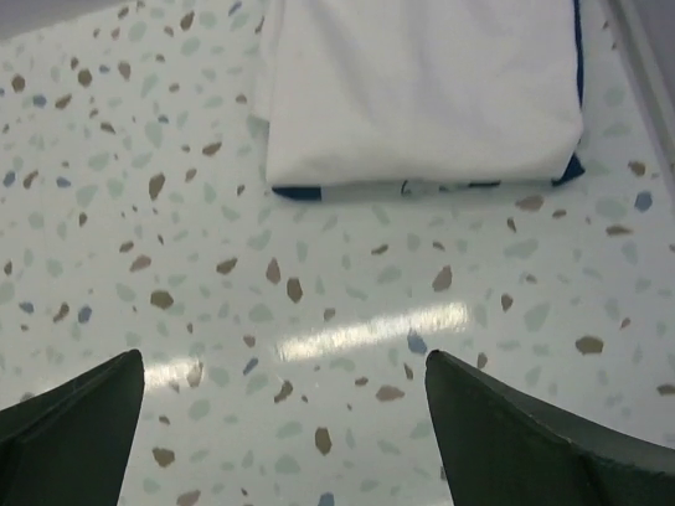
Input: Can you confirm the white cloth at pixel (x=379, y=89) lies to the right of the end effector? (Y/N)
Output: Y.
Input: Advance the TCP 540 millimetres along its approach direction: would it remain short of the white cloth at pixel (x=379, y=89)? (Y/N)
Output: N.
